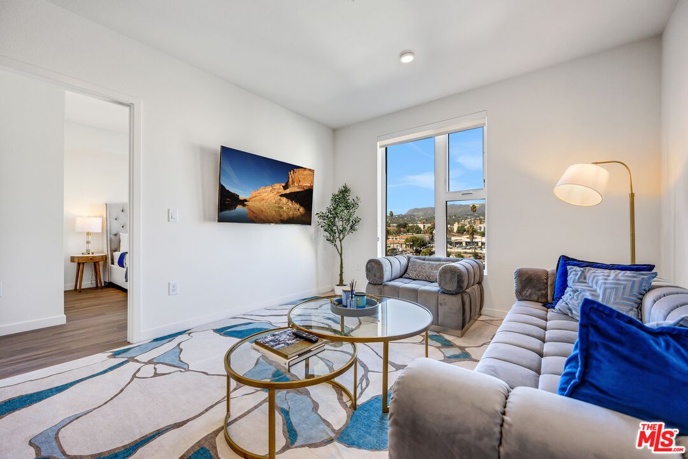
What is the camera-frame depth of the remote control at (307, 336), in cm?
158.5
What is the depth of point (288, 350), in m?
1.470
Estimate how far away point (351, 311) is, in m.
1.937
